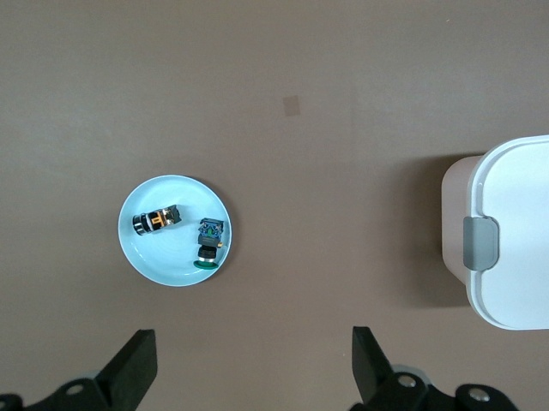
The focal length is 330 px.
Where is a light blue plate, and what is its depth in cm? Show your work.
Location: (163, 254)
Endpoints: (118, 231), (231, 231)
Span in pixels = 231 − 118 = 113 px
Actual span ≈ 18.3 cm
Distance = focal length × actual span ÷ span in pixels = 330 × 18.3 ÷ 113 = 53.4 cm
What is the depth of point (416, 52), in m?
0.501
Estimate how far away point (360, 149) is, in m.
0.525
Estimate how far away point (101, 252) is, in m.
0.563
